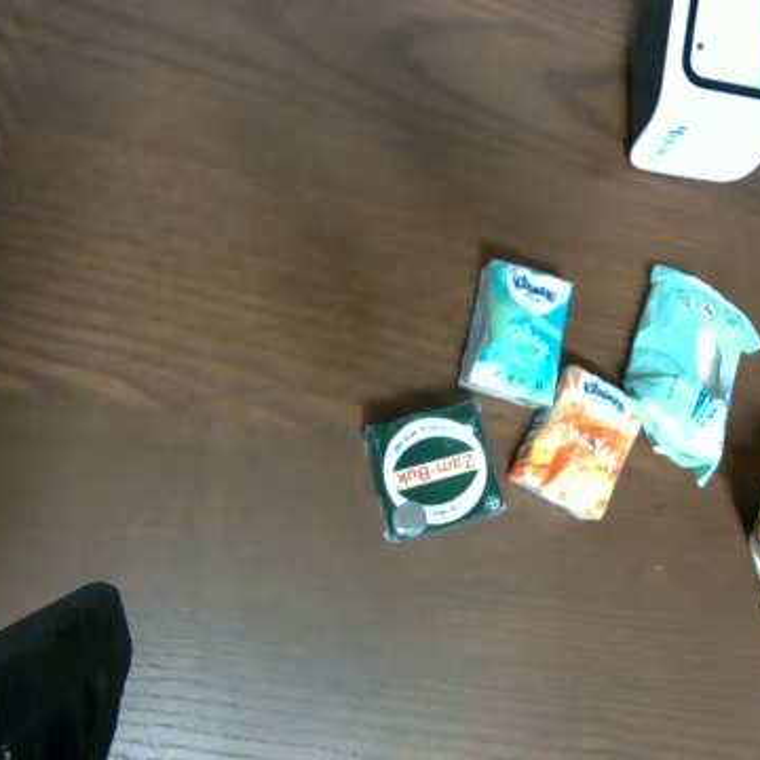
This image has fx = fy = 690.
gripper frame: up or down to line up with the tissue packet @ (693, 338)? down
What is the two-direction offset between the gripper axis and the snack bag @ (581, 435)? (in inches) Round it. right by 3 in; down by 5 in
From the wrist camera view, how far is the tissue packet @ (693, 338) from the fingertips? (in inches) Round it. 13 in
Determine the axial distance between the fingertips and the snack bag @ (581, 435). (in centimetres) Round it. 25 cm
